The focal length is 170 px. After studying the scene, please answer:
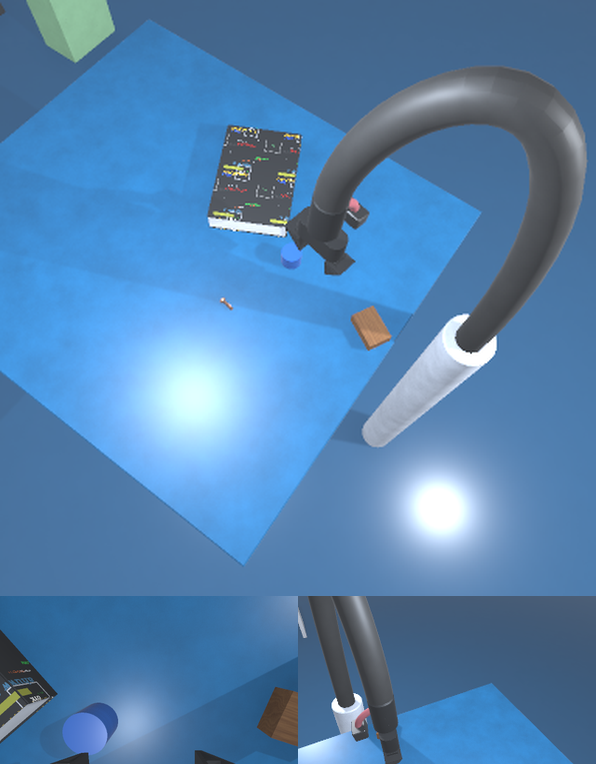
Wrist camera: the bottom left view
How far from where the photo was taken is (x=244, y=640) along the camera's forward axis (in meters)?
0.142

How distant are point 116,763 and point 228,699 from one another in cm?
12.7

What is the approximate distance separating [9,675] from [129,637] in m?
0.096

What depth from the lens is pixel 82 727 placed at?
13.1cm

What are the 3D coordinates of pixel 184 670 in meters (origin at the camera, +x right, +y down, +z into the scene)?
(0.032, -0.008, 0.150)

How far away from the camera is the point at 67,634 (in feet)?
0.513

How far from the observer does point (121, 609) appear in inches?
5.88

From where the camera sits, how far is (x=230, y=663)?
0.145 meters

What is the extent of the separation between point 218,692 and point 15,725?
196 millimetres

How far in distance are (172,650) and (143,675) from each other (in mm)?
34

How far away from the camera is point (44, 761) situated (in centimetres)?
17.4

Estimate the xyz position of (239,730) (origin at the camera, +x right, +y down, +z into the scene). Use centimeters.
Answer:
(8.7, 4.8, 15.1)

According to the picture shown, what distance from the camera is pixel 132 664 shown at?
154 millimetres

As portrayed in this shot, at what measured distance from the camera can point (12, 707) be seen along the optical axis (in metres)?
0.131

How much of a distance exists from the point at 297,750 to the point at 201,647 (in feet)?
0.444

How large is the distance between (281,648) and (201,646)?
6.9 cm

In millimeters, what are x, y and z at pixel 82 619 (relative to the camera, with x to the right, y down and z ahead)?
(-58, -52, 154)

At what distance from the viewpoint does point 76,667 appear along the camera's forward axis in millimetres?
159
